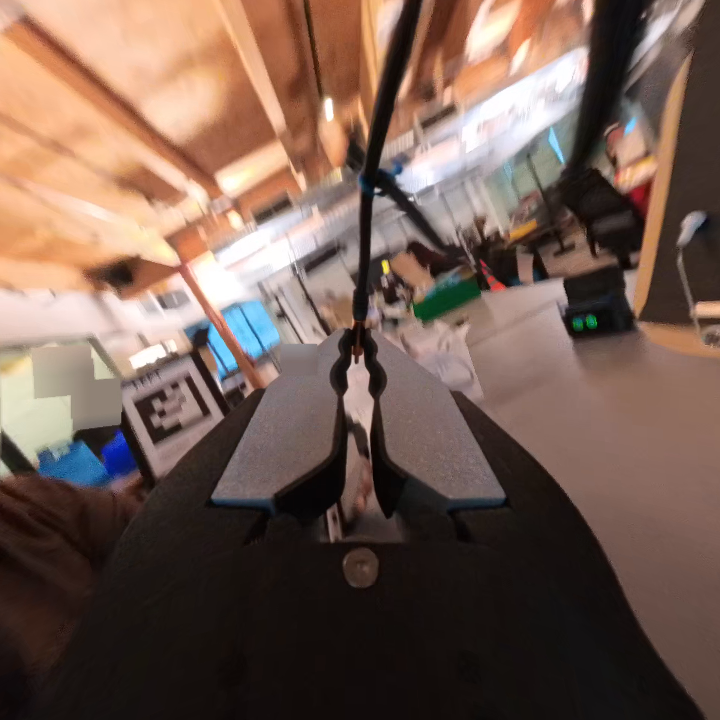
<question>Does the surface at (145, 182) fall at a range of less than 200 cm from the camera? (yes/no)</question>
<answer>no</answer>
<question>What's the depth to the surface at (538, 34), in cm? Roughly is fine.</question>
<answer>around 415 cm</answer>
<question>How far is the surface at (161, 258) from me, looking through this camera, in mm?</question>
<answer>around 4626 mm</answer>
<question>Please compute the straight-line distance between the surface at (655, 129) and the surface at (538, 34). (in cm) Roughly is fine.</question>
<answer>around 568 cm</answer>
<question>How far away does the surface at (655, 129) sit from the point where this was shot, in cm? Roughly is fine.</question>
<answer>around 59 cm</answer>
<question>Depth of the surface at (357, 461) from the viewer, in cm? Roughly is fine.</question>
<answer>around 26 cm</answer>
